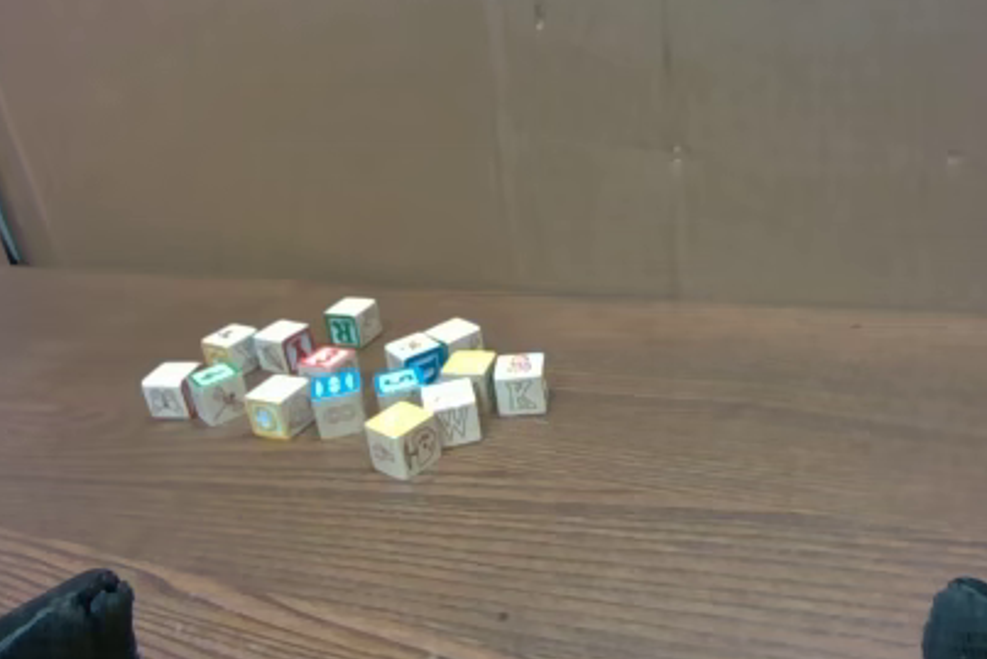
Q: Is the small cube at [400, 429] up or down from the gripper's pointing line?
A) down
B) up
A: A
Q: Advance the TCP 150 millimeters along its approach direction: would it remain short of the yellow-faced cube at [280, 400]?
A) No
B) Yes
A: B
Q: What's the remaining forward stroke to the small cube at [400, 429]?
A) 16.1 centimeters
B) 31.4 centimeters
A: B
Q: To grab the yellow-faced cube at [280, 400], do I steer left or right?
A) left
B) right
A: A
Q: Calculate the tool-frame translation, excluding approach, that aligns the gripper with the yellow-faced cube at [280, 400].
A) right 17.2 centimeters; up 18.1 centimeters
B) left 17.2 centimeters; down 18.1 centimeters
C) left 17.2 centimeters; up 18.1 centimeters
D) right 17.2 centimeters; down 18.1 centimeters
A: B
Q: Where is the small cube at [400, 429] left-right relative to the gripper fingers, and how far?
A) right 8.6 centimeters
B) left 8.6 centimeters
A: B
